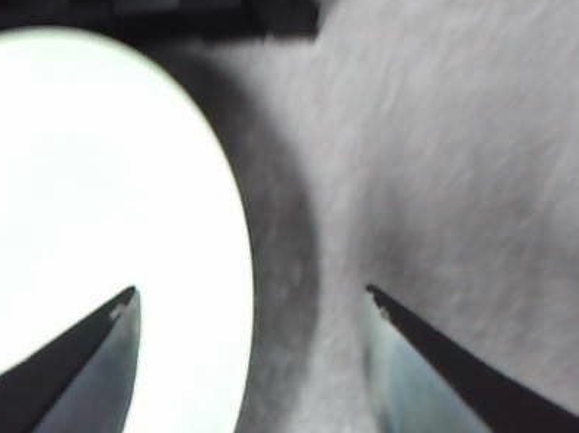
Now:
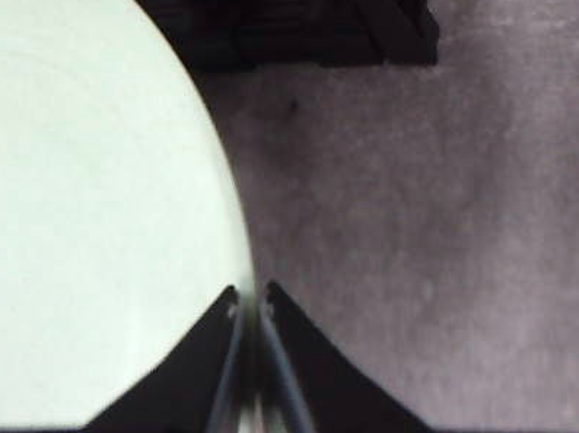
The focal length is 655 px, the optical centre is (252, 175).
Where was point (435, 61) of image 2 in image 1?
[315, 38]
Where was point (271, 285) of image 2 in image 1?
on the gripper
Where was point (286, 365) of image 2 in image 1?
on the gripper
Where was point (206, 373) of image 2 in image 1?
on the gripper
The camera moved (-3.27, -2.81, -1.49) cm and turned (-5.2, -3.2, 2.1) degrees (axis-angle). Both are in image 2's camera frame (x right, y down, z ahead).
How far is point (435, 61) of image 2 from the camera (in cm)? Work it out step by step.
Match in image 1: (315, 38)
Lens distortion: small
With the camera's turn undone = (315, 38) rotated by (5.2, 3.2, -2.1) degrees = (348, -30)
Disparity in y = -30 − 61 = -91 px
Pixels from centre = -30 − 175 = -205 px
Depth = (focal length × move down − pixels from centre × move ahead) / disparity = (655 × (-2.81) − (-205) × (-1.49)) / (-91) = (-1840.55 − 305.45) / (-91) = -2146 / (-91) = 23.6 cm
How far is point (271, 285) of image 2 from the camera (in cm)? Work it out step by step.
Match in image 1: it moves with the camera, so can't triangulate
Estimated depth ≈ 13.1 cm
